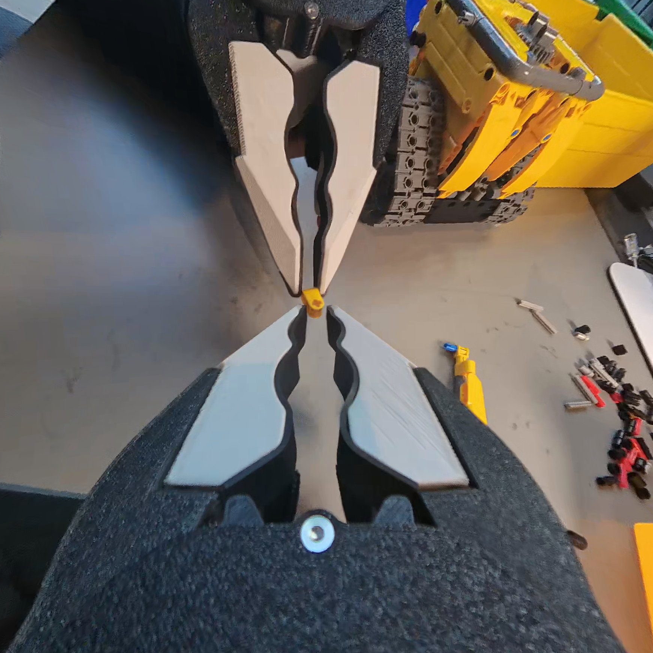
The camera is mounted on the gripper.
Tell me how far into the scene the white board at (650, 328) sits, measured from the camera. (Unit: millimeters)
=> 305
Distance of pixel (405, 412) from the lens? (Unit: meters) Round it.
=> 0.08
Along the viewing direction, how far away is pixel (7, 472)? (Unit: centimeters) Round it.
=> 11
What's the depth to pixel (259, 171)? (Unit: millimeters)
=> 131
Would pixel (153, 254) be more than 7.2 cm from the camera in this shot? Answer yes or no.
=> Yes
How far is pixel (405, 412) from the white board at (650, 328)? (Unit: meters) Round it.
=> 0.37
